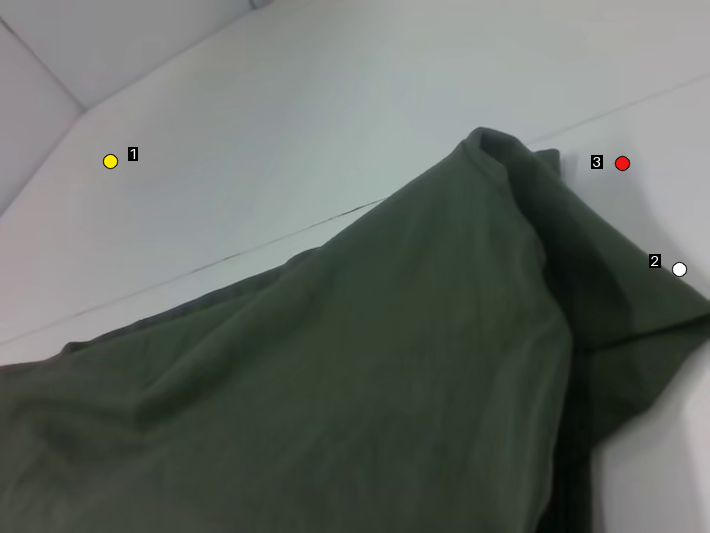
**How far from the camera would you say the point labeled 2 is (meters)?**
around 0.269 meters

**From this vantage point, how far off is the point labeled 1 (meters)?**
around 0.883 meters

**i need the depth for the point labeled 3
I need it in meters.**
around 0.328 meters

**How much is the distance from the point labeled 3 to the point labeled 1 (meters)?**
around 0.723 meters

